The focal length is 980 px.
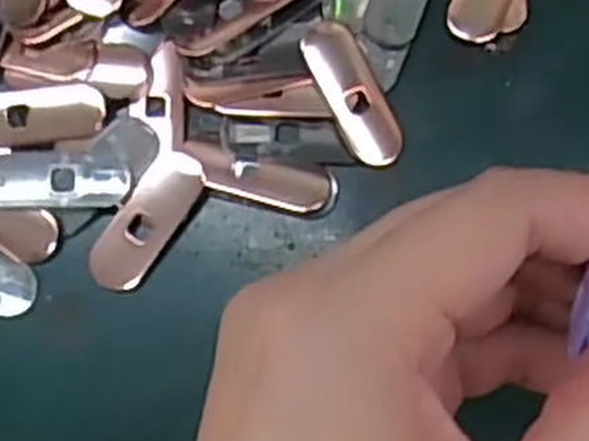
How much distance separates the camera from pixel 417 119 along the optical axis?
0.330 m

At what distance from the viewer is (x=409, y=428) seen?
5.72 inches

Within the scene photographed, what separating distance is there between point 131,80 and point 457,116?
0.111 m

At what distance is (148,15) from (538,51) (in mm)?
132

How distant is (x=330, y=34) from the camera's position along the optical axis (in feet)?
1.083

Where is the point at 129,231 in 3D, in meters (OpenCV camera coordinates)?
(-0.054, 0.003, 0.330)

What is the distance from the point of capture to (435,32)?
332 millimetres

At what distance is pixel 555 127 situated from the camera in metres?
0.324

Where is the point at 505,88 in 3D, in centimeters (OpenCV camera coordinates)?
(7.2, -4.5, 32.8)

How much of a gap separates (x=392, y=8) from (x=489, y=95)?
4.5cm

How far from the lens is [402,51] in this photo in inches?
13.08

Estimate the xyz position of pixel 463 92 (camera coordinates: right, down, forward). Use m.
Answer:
(0.058, -0.044, 0.330)

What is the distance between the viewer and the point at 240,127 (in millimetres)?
330

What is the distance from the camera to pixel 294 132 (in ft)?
1.089

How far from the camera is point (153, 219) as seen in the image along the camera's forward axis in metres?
0.329

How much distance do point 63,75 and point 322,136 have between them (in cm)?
8.9
